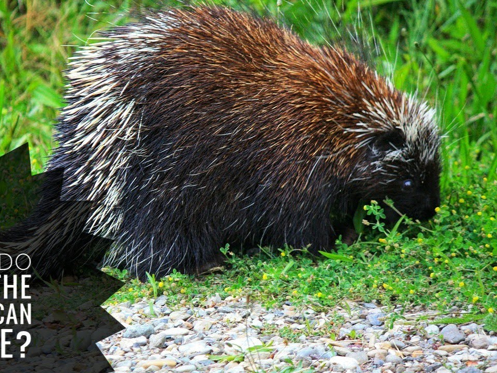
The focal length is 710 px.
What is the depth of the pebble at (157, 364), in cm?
286.5
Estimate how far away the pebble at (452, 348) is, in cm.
289.8
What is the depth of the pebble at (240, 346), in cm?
301.6
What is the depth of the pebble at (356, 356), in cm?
285.5
